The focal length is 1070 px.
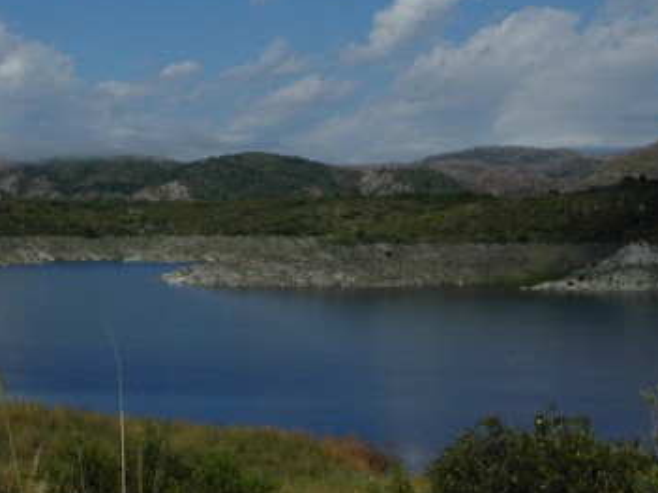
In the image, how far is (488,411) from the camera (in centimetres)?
2310

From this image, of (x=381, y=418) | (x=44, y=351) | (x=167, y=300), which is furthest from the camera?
(x=167, y=300)

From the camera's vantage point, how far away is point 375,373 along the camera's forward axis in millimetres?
28926

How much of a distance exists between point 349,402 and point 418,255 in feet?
122

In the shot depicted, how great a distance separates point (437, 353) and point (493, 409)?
935cm

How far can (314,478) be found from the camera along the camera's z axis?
46.4 ft

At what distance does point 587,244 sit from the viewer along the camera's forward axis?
61302 millimetres

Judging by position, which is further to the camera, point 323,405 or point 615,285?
point 615,285

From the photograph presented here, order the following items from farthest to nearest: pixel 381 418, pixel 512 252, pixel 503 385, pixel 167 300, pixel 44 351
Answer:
pixel 512 252 > pixel 167 300 > pixel 44 351 > pixel 503 385 > pixel 381 418

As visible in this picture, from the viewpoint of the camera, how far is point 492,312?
148 ft

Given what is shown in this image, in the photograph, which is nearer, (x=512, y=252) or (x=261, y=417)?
(x=261, y=417)

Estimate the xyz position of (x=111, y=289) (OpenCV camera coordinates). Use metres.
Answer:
(-11.58, 2.32, 56.58)

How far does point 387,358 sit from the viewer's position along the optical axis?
3170 centimetres

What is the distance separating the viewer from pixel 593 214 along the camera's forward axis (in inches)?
2542

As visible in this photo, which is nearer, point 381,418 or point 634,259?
point 381,418

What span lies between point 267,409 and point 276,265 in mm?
37279

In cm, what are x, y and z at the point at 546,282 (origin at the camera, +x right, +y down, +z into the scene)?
(1134, 184, 5788)

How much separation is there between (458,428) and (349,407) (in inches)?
142

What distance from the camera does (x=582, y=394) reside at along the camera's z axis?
26.2m

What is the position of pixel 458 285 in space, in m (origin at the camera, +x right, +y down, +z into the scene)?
(6.86, 2.08, 58.46)

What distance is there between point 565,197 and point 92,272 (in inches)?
1213

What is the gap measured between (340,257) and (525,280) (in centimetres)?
1018

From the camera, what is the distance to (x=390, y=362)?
101 feet
